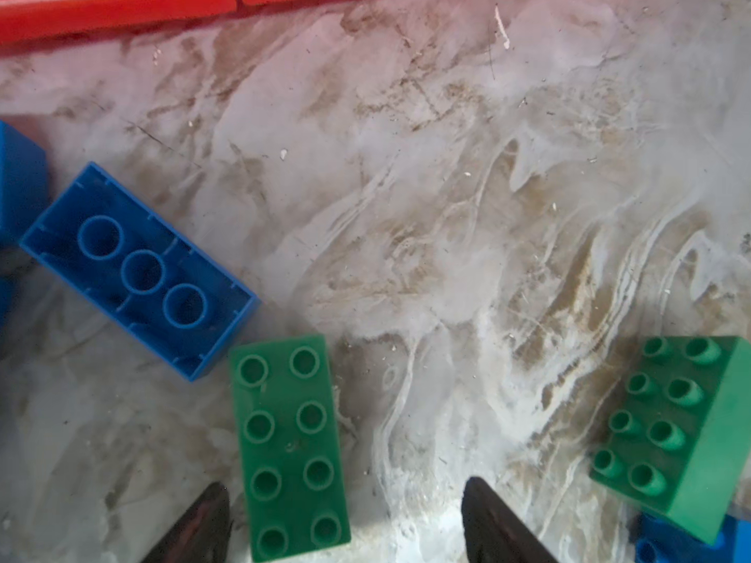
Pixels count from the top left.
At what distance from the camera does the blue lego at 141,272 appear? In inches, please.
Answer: 4.4 inches.
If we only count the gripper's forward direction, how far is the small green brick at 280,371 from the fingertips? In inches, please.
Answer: 1.2 inches.
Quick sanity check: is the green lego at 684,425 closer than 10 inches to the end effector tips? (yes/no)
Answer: Yes.
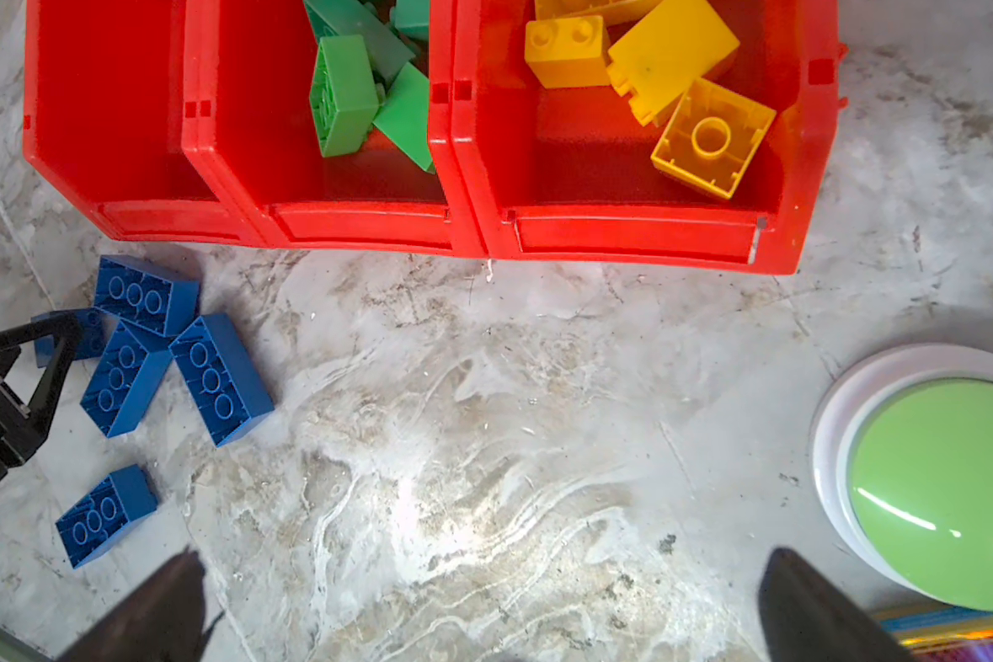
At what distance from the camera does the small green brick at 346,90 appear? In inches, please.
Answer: 9.5 inches.
